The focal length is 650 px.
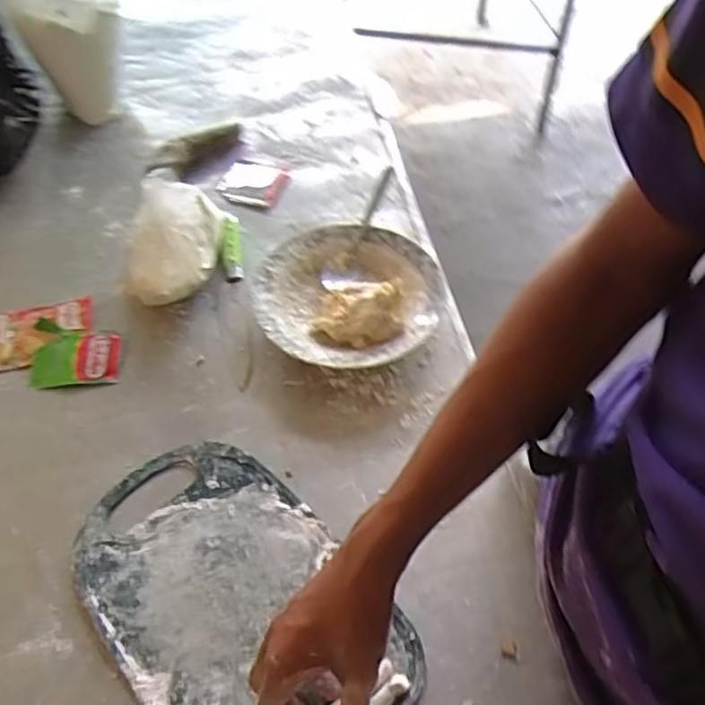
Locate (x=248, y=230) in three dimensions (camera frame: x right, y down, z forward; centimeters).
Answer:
(-12.4, -14.6, 78.5)

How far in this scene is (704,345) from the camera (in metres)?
0.318

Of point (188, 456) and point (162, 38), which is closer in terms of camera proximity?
point (188, 456)

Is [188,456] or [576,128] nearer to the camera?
[188,456]

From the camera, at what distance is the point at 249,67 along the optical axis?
3.244 ft

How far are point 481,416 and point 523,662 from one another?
0.224 metres

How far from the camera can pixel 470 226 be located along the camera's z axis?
184.1 cm

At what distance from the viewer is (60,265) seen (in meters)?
0.747

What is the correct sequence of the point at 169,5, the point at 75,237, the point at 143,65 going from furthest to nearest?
the point at 169,5, the point at 143,65, the point at 75,237

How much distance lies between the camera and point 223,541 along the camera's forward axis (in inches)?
21.87

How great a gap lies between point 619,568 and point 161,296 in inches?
19.80

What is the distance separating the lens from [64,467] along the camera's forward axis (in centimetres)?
59.7

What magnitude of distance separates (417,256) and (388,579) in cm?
39.4

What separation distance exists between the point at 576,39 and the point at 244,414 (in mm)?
1694

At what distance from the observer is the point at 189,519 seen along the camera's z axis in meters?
0.568

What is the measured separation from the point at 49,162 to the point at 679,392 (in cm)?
80.0

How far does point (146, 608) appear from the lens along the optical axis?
52.4 cm

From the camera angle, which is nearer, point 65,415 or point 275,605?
point 275,605

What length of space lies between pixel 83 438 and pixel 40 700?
221mm

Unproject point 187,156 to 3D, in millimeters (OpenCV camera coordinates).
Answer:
(-215, -255, 851)

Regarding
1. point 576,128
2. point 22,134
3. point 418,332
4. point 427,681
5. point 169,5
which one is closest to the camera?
point 427,681

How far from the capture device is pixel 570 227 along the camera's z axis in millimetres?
1902

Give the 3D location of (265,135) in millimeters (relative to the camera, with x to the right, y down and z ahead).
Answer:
(-121, -299, 905)
